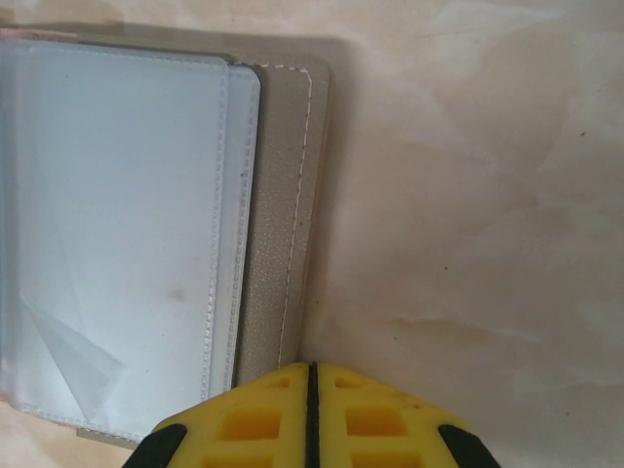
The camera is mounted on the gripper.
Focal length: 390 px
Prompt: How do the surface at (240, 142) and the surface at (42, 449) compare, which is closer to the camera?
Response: the surface at (240, 142)

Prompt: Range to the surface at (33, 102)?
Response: 8.8 centimetres

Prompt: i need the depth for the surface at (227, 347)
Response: 9.1 centimetres

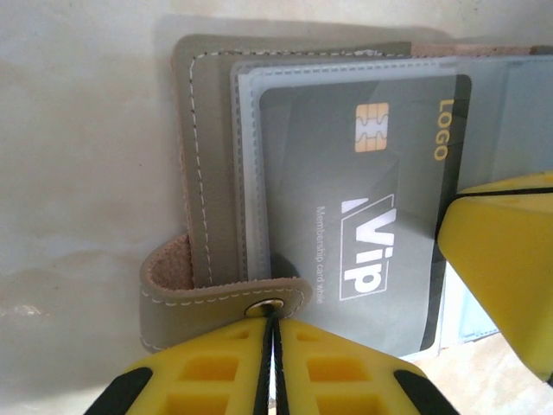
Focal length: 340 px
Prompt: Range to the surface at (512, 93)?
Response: 9.4 centimetres

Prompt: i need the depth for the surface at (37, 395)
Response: 8.2 centimetres

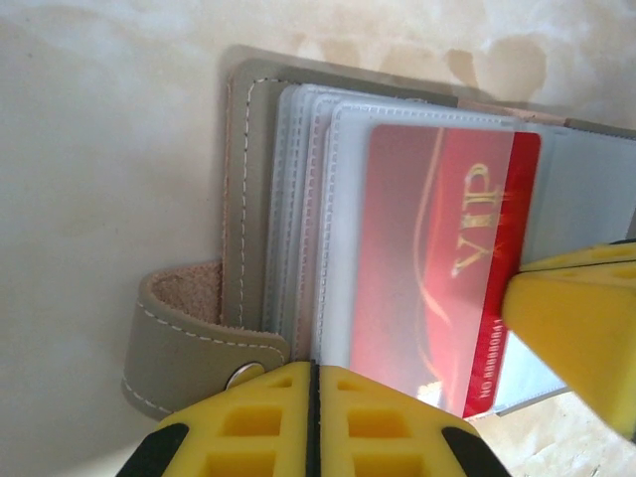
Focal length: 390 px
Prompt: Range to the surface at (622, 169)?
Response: 12.5 centimetres

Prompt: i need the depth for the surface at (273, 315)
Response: 8.5 centimetres

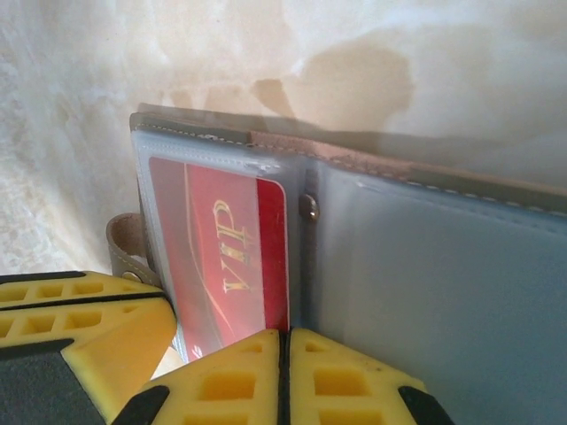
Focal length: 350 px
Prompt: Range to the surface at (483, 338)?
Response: 6.4 centimetres

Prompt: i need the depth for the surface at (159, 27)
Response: 10.4 centimetres

